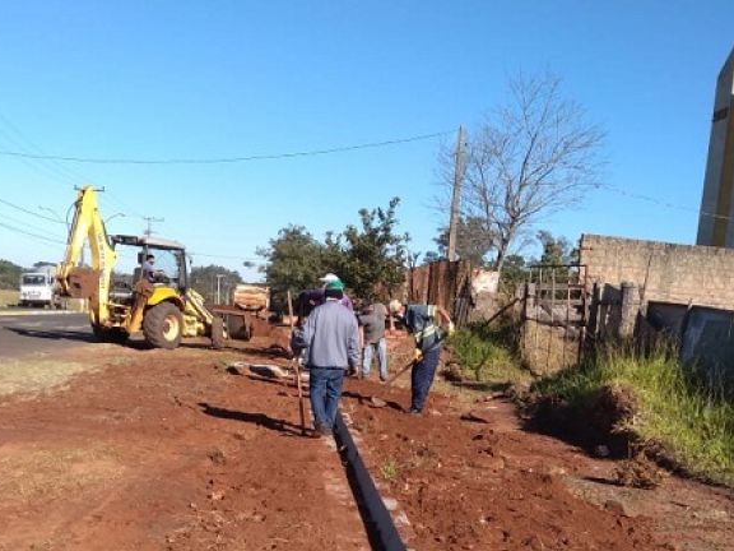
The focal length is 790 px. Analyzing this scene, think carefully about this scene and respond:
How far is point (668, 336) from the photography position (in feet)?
37.0

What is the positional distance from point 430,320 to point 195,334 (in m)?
10.0

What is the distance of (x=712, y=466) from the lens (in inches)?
304

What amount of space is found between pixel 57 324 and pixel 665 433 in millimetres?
25463

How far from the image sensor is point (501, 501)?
6.24 m

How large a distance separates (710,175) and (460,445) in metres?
22.2

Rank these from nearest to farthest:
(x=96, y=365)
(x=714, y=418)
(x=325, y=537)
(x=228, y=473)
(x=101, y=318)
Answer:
(x=325, y=537)
(x=228, y=473)
(x=714, y=418)
(x=96, y=365)
(x=101, y=318)

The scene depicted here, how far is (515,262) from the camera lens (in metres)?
49.4

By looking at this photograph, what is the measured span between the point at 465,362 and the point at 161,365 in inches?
277

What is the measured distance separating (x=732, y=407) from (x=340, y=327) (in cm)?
441

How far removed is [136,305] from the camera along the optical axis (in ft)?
57.7

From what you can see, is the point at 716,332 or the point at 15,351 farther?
the point at 15,351

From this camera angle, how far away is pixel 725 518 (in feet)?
20.5

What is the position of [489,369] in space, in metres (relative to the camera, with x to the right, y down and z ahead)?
(2.70, 2.06, 17.38)

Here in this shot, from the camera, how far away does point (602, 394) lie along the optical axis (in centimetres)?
980

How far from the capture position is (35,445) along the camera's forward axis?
7255 millimetres

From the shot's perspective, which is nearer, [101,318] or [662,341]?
[662,341]

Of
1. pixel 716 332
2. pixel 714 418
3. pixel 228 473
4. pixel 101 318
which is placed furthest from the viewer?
pixel 101 318

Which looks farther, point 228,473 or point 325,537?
point 228,473

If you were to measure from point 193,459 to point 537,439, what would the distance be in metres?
4.44

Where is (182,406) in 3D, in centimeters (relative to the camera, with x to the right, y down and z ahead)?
(-239, 169, 1020)

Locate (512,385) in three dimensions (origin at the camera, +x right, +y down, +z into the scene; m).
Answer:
(2.55, 1.93, 13.86)

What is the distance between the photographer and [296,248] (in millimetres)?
65937
